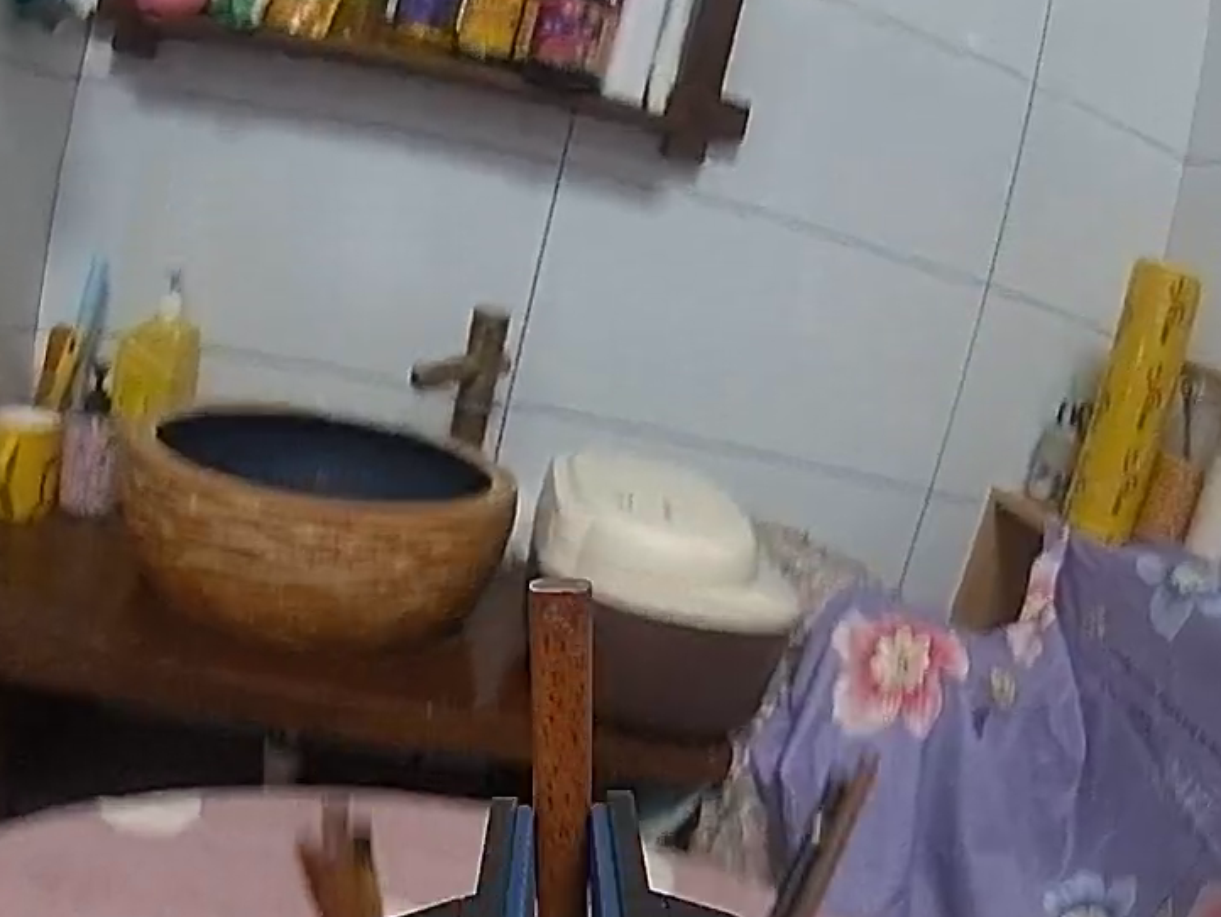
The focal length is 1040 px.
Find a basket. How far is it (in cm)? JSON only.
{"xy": [264, 560], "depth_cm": 83.6}
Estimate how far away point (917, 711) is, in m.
0.91
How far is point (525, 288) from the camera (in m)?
1.22
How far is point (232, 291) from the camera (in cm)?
116.6
